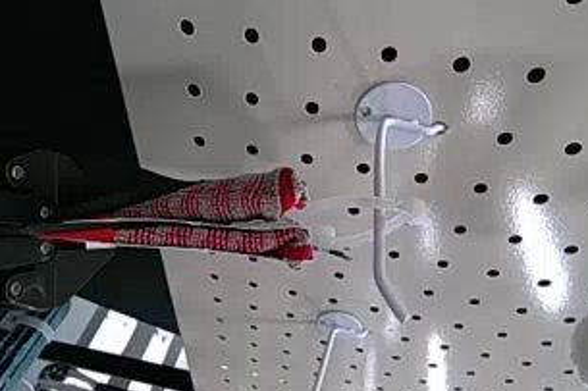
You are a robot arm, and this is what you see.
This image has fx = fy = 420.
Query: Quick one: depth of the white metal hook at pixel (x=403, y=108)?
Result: About 18.1 centimetres
